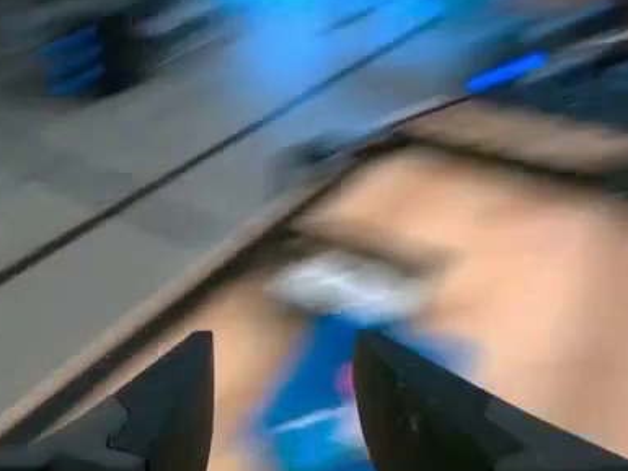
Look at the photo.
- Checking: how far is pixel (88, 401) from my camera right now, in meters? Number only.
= 0.421
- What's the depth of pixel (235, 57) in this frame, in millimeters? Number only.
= 3670
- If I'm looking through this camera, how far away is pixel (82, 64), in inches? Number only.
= 121.6
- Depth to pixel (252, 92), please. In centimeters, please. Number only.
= 319.6
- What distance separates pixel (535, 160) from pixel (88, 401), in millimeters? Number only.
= 647
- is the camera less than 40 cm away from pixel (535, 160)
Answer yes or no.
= No
